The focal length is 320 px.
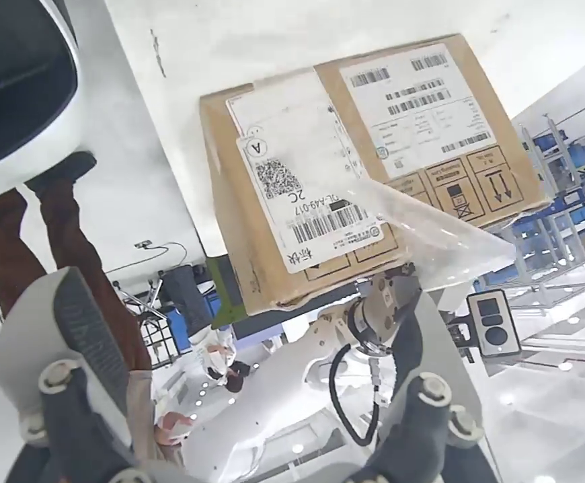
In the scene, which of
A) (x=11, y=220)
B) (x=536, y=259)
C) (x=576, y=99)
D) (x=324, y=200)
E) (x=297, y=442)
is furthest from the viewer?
(x=297, y=442)

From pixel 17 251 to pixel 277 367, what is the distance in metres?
0.919

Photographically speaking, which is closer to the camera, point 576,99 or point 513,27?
point 513,27

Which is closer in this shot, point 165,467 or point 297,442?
point 165,467

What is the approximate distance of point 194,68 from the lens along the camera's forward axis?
0.704 feet

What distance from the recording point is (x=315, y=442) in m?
6.094

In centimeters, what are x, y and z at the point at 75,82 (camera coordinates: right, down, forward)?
(-38.3, -28.6, 54.9)

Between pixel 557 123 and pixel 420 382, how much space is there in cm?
510.3

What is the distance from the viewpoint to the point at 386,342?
0.316 m

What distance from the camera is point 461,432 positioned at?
0.074 metres

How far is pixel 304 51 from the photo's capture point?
24.5cm

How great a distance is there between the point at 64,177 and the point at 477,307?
1349 millimetres

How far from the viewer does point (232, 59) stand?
0.728ft

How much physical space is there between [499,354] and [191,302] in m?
3.395

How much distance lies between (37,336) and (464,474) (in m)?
0.111

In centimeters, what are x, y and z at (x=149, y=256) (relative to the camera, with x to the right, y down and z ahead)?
(-124.6, 12.3, 269.5)

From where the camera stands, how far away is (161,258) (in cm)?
293.3

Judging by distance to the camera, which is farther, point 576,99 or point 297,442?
point 297,442

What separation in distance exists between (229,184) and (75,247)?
3.646ft

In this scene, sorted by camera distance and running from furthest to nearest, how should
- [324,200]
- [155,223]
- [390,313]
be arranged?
[155,223], [390,313], [324,200]

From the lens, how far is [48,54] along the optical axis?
53.6cm

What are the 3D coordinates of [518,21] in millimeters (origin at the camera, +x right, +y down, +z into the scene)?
(210, -204, 328)

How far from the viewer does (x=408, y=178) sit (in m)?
0.252
